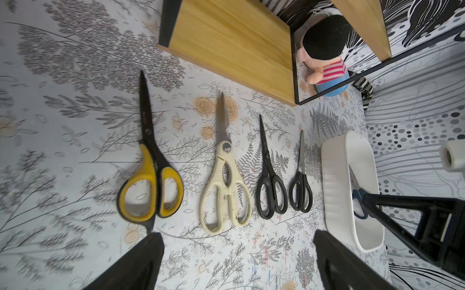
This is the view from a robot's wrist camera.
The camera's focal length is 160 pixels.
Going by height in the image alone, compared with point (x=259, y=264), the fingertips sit higher.
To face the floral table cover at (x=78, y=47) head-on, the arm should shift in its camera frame up.
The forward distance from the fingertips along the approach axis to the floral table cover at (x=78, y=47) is 135 mm.
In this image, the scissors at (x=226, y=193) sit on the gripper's left.
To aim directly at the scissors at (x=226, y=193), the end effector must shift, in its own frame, down.
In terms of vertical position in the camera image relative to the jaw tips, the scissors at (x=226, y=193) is further up.
